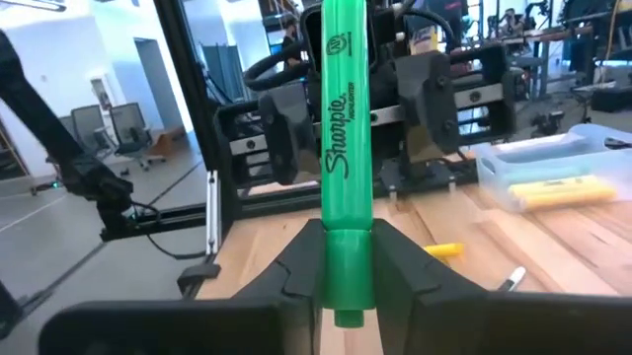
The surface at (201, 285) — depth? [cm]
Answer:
44.8 cm
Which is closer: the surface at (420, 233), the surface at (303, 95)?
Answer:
The surface at (303, 95)
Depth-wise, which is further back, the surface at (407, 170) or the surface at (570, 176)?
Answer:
The surface at (407, 170)
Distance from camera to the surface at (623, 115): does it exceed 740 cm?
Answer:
No
